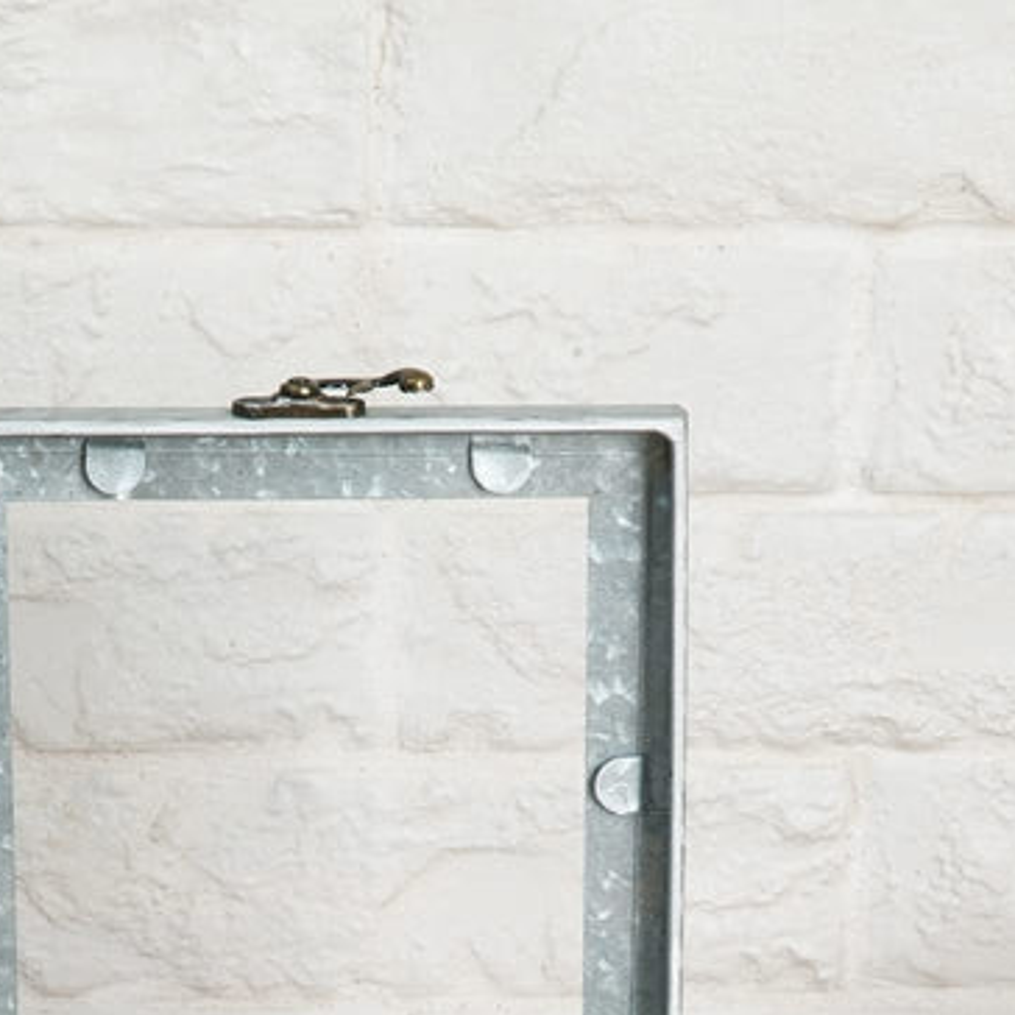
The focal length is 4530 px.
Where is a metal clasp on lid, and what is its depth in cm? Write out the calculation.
Pixel: (327, 397)
Opposite edges: (235, 411), (433, 380)
Apparent span = sqrt((433 - 235)^2 + (411 - 380)^2) = 200 px
Real span ≈ 4.1 cm
Distance = focal length * real span / apparent span = 4530 * 4.1 / 200 = 92.9 cm
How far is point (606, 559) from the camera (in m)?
0.956
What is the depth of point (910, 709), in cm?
113.6
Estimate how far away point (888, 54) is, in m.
1.084
